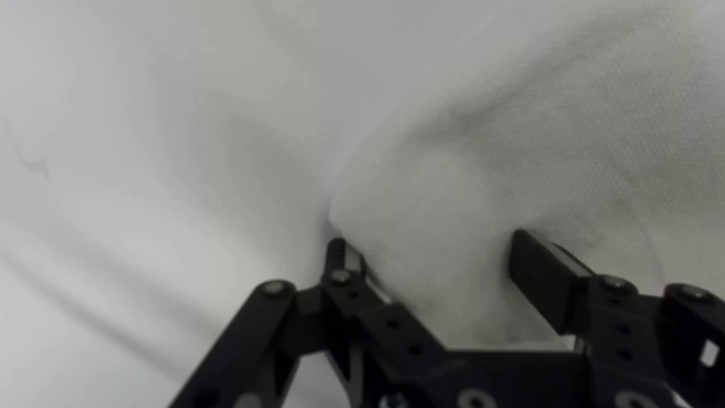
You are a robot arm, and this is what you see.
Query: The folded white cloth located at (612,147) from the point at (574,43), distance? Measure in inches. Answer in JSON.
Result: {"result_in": 1.5}
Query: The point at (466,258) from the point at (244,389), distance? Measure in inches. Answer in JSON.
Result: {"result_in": 3.9}
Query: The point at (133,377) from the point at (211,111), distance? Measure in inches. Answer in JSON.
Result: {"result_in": 5.2}
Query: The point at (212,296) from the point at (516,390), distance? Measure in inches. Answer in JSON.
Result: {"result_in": 5.5}
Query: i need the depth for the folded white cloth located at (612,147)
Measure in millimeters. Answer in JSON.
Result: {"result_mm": 141}
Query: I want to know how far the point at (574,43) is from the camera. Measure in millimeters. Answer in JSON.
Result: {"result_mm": 130}
